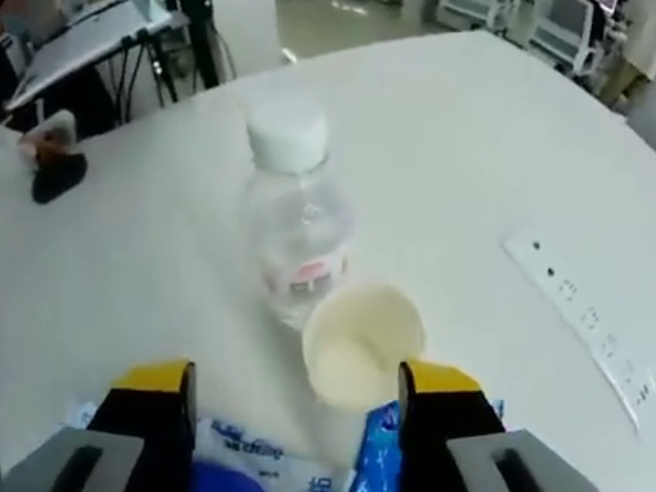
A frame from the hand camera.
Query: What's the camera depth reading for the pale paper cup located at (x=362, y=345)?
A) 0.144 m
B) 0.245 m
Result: B
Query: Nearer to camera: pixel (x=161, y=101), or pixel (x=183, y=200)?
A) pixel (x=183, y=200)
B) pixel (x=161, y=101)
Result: A
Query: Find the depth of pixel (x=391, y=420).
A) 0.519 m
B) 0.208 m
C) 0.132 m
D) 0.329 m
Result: B
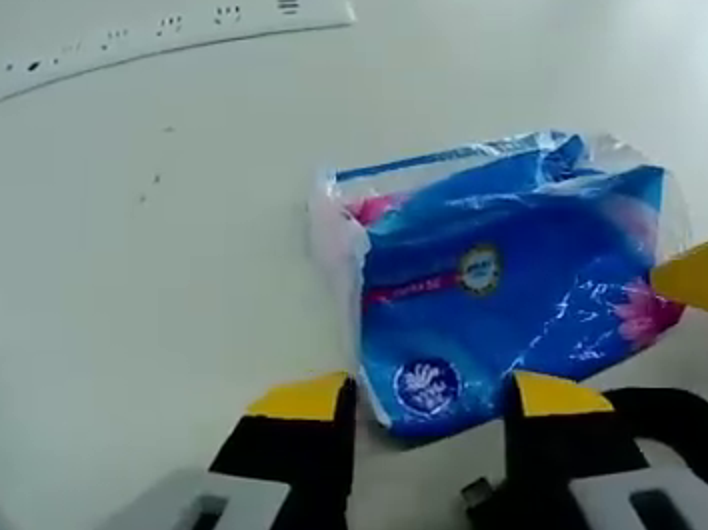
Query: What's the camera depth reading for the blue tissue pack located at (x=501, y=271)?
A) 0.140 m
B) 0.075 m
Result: A
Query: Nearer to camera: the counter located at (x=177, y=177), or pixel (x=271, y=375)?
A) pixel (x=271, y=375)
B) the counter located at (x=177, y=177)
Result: A
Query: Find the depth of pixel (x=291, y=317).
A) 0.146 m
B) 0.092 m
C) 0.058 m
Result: A
